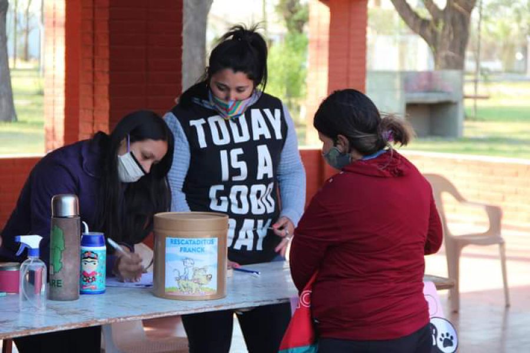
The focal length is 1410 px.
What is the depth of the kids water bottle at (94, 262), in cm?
421.9
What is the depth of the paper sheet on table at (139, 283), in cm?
452.6
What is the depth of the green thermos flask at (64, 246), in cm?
406.6
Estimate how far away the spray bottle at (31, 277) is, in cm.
408.8
